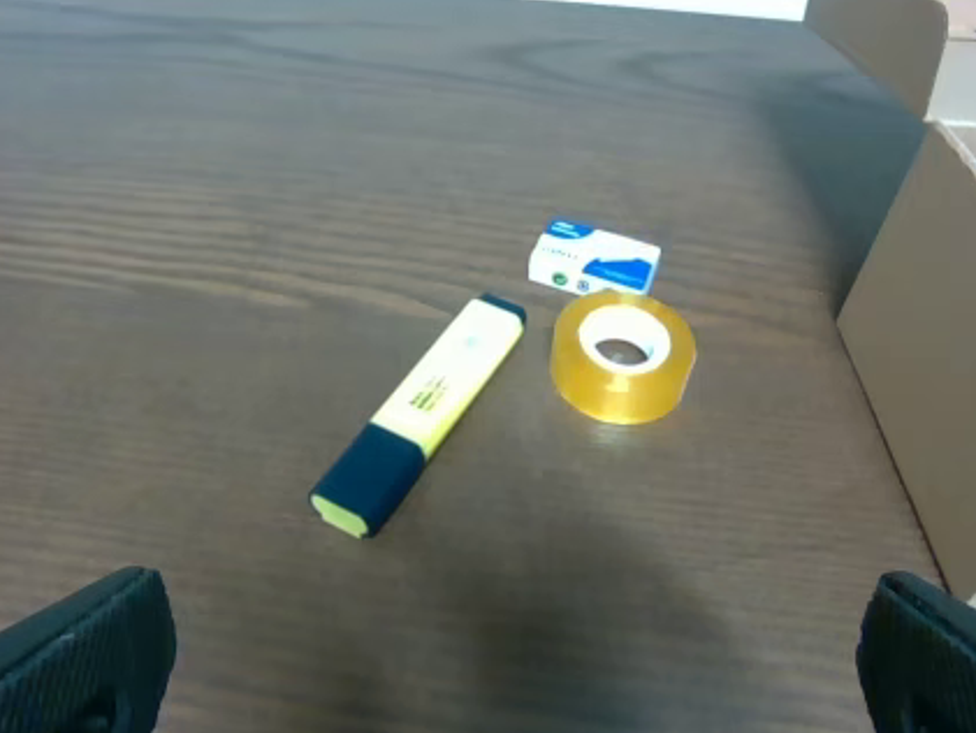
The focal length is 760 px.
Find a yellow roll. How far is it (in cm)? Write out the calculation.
Position in the image: (627, 393)
Opposite edges: (553, 347), (688, 370)
Span in pixels = √((688 - 553)² + (370 - 347)²) = 137 px
Actual span ≈ 5.2 cm
Depth = focal length · actual span / span in pixels = 760 · 5.2 / 137 = 28.8 cm
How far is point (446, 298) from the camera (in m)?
0.330
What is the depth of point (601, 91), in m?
0.470
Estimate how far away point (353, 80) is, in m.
0.461
